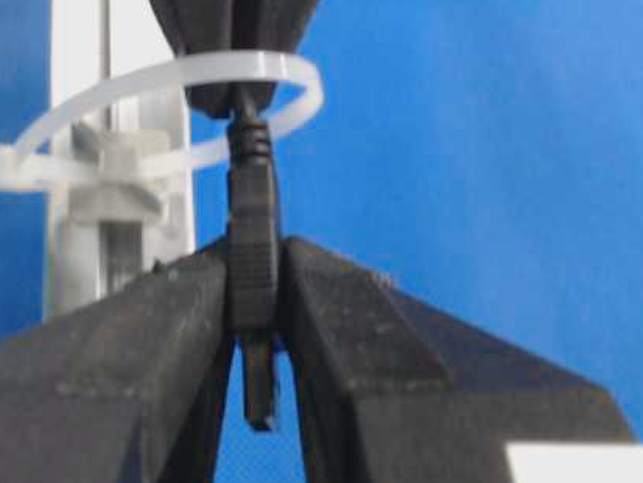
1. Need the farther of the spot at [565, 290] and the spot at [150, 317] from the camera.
The spot at [565, 290]
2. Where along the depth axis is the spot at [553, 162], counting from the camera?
Approximately 0.248 m
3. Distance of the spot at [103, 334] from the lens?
Approximately 0.094 m
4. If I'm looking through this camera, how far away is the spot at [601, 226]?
Approximately 0.242 m
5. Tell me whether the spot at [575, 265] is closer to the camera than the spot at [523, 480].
Nope
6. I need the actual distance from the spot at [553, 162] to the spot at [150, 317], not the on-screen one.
Approximately 0.167 m
